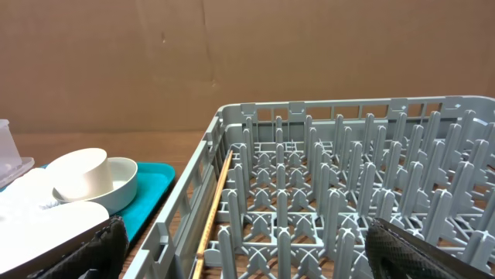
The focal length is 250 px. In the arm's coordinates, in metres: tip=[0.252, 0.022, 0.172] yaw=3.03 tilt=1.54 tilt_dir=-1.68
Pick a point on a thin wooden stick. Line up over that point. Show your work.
Thin wooden stick: pixel (215, 205)
Going straight down, the gripper lands: below the picture
Offset right in the picture ≈ -0.053 m
Offset up in the picture ≈ 0.193 m
Picture right, in the arm's axes = (cos(yaw), sin(yaw)) = (cos(3.03), sin(3.03)) = (-0.994, 0.111)
Picture up, in the arm's axes = (-sin(yaw), cos(yaw)) = (-0.111, -0.994)
Move = offset right × picture right + offset up × picture up = -0.053 × (-0.994, 0.111) + 0.193 × (-0.111, -0.994) = (0.031, -0.198) m
New position = tip + move = (0.252, 0.022) + (0.031, -0.198) = (0.283, -0.176) m
Length of the move = √(0.031² + (-0.198)²) = 0.200 m
Already lined up (within 0.02 m)? 0.200 ≥ 0.02, so no
